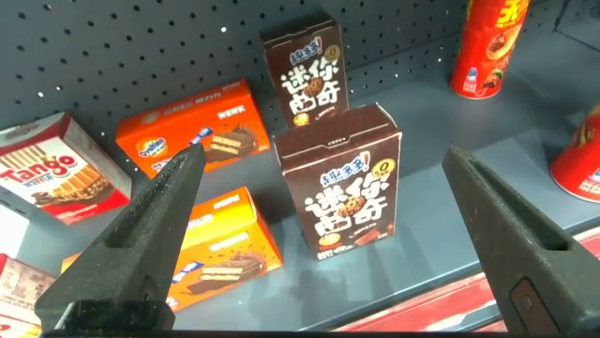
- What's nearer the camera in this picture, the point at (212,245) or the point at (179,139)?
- It's the point at (212,245).
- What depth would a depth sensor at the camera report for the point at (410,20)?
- About 0.418 metres.
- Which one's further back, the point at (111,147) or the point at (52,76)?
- The point at (111,147), it's more distant.
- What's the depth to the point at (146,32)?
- Looks like 0.338 metres.
